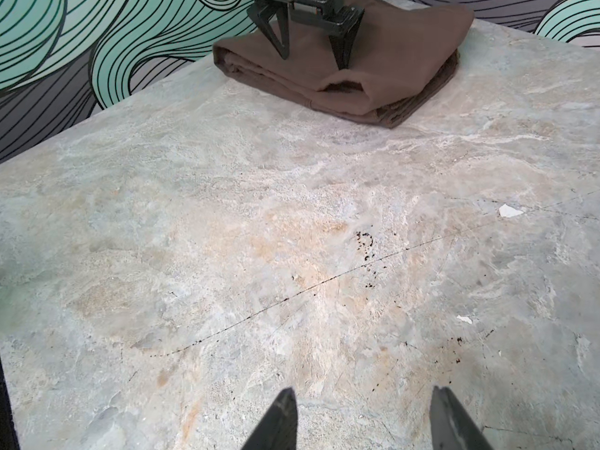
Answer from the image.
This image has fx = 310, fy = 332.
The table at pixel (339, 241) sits 29 cm from the camera.
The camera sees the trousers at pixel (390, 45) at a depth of 42 cm.
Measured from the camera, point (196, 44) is 63 cm away.
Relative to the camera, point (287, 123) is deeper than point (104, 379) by 14 cm.
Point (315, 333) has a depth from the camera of 25 cm.
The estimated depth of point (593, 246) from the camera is 22 cm.
